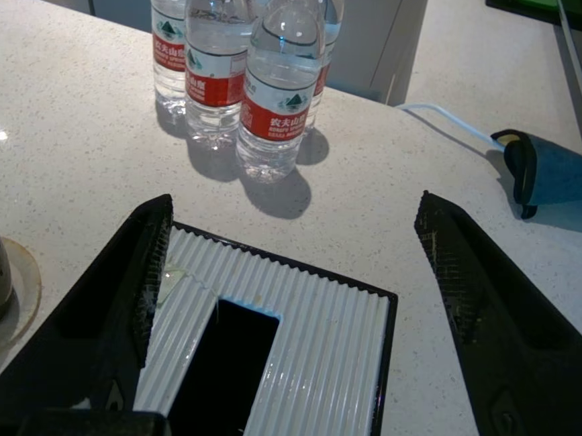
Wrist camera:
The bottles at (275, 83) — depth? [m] 0.350 m.
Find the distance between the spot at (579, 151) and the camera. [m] 0.552 m.
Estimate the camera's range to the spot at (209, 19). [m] 0.355 m.
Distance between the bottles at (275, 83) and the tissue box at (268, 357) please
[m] 0.238 m.
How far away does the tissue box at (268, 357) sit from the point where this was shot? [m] 0.182 m.
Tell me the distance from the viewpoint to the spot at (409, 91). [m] 0.574 m.
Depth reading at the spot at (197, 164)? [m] 0.442 m.
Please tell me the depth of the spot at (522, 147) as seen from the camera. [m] 0.455 m.
